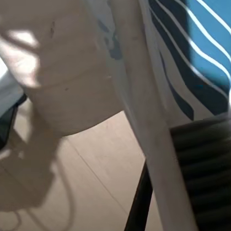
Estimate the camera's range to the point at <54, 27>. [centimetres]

23.5 cm

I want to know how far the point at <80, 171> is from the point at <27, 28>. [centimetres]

87.6 cm

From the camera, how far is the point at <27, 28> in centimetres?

23.5 cm

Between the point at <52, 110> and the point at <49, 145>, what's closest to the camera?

the point at <52, 110>

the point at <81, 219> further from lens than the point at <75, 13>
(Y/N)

Y

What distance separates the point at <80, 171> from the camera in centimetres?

108.1 cm

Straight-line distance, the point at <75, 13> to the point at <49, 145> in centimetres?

84.5 cm

